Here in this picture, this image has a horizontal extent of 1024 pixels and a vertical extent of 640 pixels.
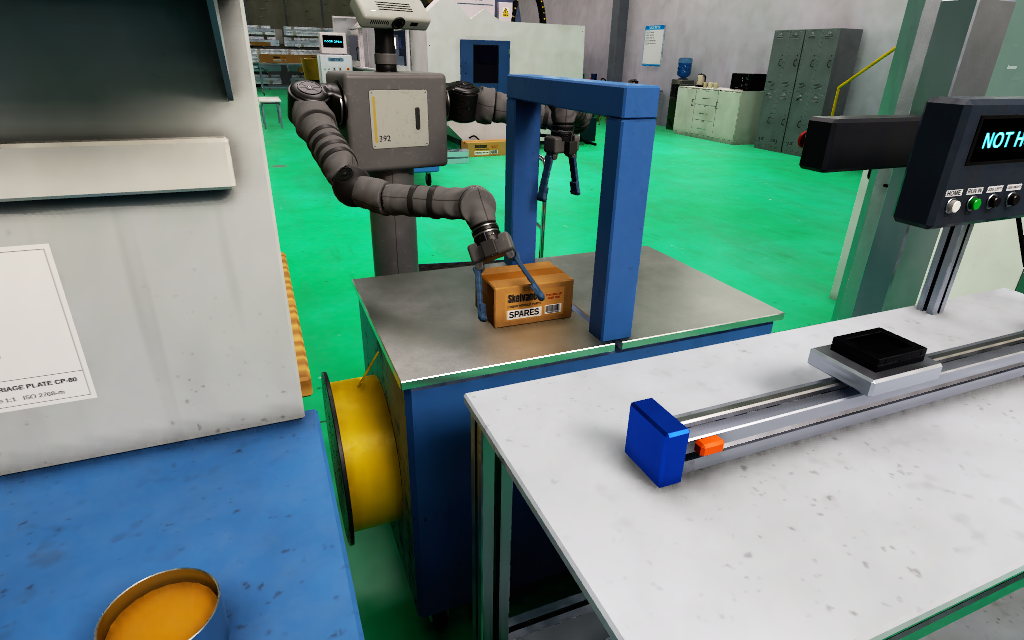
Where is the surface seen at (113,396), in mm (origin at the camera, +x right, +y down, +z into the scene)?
(-530, 102, 776)

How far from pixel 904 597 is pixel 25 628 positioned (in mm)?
910

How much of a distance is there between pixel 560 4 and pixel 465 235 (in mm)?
14045

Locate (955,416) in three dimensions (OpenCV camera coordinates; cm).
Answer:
(74.5, 16.2, 98.0)

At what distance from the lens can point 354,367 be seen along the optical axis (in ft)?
9.021

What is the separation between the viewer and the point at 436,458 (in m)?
1.238

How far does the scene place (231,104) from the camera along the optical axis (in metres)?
0.698

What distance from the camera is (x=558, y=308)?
4.557 ft

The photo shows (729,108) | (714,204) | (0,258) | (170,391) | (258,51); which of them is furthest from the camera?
(258,51)

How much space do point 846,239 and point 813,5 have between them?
298.28 inches

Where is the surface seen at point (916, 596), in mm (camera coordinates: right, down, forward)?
(449, 307, 647)

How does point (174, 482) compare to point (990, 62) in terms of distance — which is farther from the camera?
point (990, 62)

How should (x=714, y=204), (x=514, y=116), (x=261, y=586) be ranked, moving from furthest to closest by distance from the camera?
(x=714, y=204)
(x=514, y=116)
(x=261, y=586)

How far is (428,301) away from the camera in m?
1.488

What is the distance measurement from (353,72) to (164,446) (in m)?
1.173

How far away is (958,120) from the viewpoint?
1103 mm

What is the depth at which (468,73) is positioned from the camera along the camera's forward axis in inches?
331.37

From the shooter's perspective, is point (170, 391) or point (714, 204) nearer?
point (170, 391)

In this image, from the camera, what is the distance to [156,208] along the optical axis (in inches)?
27.95

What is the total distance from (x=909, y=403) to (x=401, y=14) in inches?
60.21

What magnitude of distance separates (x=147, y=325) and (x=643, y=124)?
895 millimetres

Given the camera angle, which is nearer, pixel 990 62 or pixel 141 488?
pixel 141 488

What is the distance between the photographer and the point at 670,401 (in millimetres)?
1004
